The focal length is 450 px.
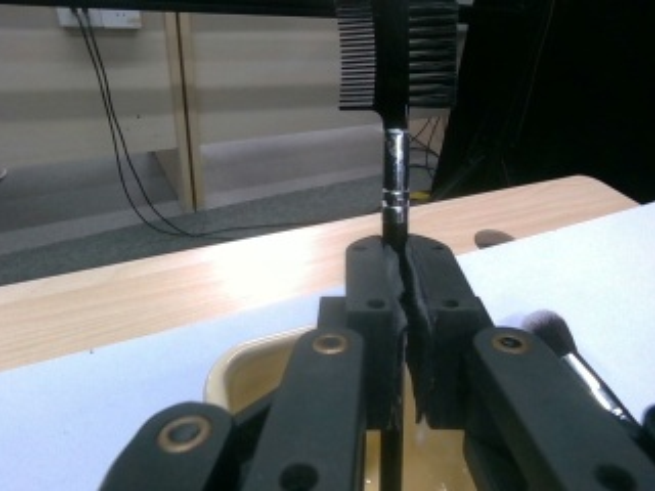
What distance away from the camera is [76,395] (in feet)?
0.786

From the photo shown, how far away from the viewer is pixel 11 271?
4.032 feet

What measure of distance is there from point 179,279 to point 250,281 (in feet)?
0.175

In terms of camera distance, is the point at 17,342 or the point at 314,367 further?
the point at 17,342

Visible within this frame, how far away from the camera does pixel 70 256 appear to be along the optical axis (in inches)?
50.92

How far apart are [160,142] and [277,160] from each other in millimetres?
574

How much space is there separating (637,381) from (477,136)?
3.940 feet

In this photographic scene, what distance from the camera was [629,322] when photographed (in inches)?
12.91

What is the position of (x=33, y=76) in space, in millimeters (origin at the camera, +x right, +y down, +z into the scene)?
(-685, -395, 1071)

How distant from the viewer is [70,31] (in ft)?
3.454

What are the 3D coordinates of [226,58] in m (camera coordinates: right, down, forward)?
(-0.288, -0.536, 1.284)

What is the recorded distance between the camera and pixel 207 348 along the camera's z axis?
0.271 m

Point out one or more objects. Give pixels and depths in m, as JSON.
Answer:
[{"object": "cream square cup", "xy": [254, 369], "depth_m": 0.143}, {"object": "black comb brush", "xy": [396, 70], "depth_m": 0.099}]

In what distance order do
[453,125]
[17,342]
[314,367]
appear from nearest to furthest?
[314,367], [17,342], [453,125]

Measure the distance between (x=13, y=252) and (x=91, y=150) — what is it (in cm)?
37.0

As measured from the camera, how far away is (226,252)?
37.5cm

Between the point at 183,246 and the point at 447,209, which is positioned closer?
the point at 447,209

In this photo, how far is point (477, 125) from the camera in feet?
4.401
